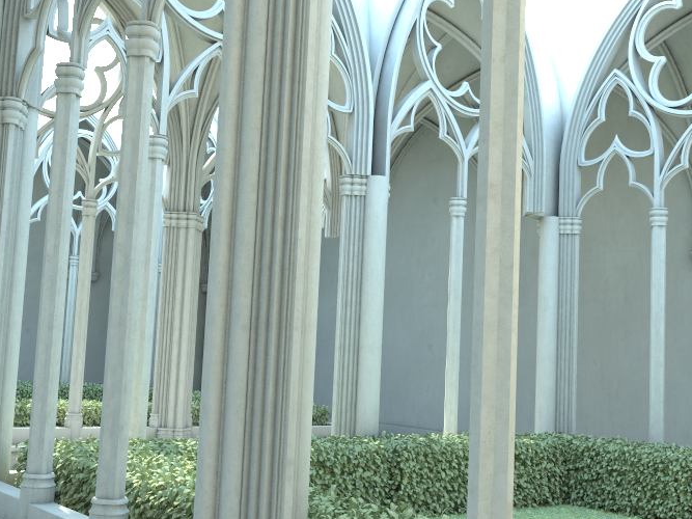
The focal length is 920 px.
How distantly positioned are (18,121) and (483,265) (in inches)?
243

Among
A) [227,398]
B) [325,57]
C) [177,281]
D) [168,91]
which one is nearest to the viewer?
[227,398]

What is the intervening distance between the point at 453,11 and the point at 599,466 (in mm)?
7039

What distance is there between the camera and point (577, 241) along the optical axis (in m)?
13.7

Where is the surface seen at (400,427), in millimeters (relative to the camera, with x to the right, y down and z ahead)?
(1313, 4017, 22100)

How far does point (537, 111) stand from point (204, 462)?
10.1 metres

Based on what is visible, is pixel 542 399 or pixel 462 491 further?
pixel 542 399

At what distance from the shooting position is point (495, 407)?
3.56 m

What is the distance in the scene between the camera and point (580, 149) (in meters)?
13.9

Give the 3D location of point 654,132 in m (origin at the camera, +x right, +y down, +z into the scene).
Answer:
(4.25, -1.75, 12.88)

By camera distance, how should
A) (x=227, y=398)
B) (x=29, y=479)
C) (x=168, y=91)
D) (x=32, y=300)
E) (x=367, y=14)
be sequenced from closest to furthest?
1. (x=227, y=398)
2. (x=29, y=479)
3. (x=168, y=91)
4. (x=367, y=14)
5. (x=32, y=300)

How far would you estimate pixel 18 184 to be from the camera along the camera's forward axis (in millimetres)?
8609

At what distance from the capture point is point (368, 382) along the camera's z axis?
36.2ft

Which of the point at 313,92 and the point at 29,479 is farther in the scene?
the point at 29,479

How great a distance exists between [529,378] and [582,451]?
7.32 meters

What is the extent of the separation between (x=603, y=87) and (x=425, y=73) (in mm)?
3041

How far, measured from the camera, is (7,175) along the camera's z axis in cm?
837

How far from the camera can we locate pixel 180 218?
14913 millimetres

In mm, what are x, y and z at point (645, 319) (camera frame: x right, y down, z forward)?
(5601, 1117, 17432)

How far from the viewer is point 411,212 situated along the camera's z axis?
22.7 meters

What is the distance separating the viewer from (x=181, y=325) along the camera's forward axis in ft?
48.4

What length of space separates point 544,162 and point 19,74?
7.77 m

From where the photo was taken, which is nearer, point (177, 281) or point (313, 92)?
point (313, 92)
